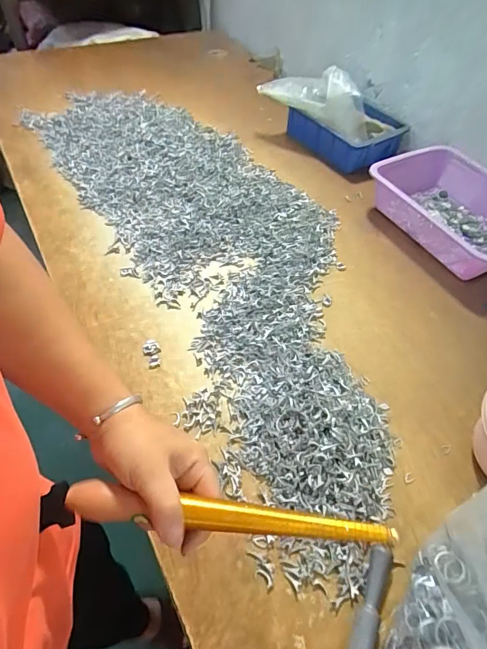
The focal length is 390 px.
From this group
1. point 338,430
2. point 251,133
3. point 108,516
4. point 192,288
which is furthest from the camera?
point 251,133

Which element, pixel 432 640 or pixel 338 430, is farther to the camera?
pixel 338 430

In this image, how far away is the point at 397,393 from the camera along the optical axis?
1.812 feet

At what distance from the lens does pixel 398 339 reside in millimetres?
599

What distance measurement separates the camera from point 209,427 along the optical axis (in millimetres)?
505

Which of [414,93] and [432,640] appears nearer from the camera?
[432,640]

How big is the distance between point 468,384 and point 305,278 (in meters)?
0.29

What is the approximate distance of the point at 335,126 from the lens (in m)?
0.87

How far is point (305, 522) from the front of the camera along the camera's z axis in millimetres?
277

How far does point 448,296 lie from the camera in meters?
0.66

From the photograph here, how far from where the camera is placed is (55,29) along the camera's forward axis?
78.19 inches

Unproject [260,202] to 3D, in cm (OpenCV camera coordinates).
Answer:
(3.3, -24.2, 78.1)

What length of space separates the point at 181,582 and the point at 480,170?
0.88 m

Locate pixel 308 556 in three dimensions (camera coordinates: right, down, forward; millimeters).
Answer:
(69, 248, 421)

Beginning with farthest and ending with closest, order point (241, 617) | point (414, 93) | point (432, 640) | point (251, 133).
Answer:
point (251, 133) > point (414, 93) > point (241, 617) > point (432, 640)

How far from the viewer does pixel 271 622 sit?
1.267 feet

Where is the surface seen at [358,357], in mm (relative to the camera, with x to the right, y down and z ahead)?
(170, 50, 587)

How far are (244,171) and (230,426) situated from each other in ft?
1.93

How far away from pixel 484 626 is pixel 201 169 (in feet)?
2.73

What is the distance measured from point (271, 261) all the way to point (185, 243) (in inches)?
6.23

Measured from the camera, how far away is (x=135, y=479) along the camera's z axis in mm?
272

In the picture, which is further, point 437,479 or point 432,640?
point 437,479

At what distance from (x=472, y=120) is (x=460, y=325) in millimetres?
444
